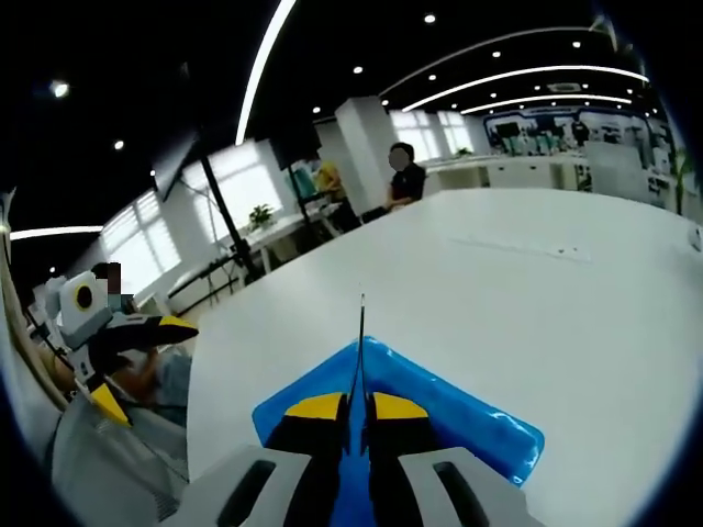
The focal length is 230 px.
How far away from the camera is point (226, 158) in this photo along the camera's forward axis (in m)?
3.333

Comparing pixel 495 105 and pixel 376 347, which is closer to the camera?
pixel 376 347

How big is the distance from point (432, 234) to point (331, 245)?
0.341m

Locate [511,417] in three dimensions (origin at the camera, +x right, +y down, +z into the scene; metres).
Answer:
(0.083, 0.073, 0.086)

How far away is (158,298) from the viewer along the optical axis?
3.063m

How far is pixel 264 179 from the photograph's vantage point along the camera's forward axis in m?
3.758

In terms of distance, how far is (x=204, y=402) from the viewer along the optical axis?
24.8 centimetres

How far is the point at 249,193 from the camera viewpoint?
12.095ft

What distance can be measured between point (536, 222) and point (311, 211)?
210.4cm

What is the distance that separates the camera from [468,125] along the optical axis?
17.218 feet

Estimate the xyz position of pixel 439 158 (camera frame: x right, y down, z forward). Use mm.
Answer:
(2247, -3236, 5179)

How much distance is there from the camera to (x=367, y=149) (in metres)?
3.585

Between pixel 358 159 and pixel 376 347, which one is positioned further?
pixel 358 159

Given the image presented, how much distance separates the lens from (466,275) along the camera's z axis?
330 millimetres

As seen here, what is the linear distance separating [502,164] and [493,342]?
8.627 feet

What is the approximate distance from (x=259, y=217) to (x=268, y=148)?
189.3 centimetres

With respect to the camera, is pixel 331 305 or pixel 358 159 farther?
pixel 358 159

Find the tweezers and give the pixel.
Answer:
(361, 328)
